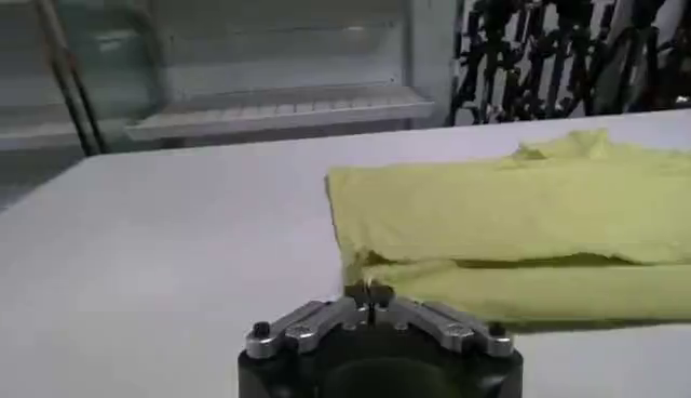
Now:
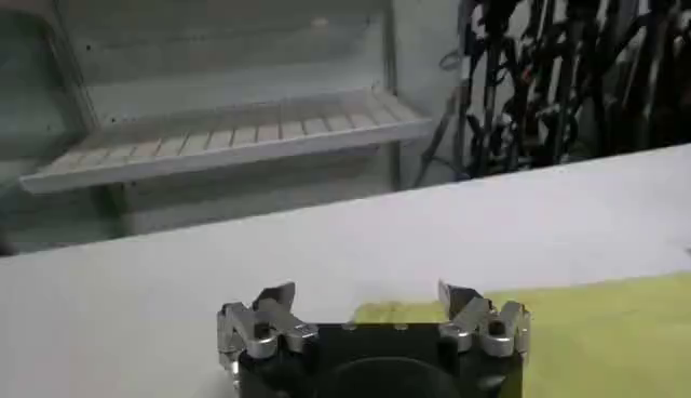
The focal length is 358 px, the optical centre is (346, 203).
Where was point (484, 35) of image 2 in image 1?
[485, 39]
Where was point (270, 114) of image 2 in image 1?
[307, 95]
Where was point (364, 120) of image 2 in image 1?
[381, 101]
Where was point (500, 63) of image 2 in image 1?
[497, 62]
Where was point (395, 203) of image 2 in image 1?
[385, 136]
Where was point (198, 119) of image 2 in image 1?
[250, 97]
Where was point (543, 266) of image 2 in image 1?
[459, 160]
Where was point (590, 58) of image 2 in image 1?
[581, 63]
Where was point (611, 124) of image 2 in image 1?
hidden
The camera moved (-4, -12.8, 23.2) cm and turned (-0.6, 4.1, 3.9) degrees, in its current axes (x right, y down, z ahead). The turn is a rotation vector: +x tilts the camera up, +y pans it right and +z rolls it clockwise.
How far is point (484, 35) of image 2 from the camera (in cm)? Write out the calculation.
Match in image 1: (485, 39)
Lens distortion: small
With the camera's turn undone = (485, 39) rotated by (0.6, -4.1, -3.9) degrees = (446, 30)
Shift in x = 446 - 484 = -38 px
Pixels from centre = 446 - 346 = 100 px
Depth = (focal length · move right - pixels from centre · move ahead) / shift = (358 · (-4) - 100 · 23.2) / (-38) = (-1432 - 2320) / (-38) = -3752 / (-38) = 98.7 cm
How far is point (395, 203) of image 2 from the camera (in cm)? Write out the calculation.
Match in image 1: (385, 136)
Lens distortion: small
With the camera's turn undone = (385, 136) rotated by (0.6, -4.1, -3.9) degrees = (355, 131)
Shift in y = 131 - 203 = -72 px
Pixels from centre = 131 - 203 = -72 px
Depth = (focal length · move down - pixels from centre · move ahead) / shift = (358 · (-12.8) - (-72) · 23.2) / (-72) = (-4582.4 - (-1670.4)) / (-72) = -2912 / (-72) = 40.4 cm
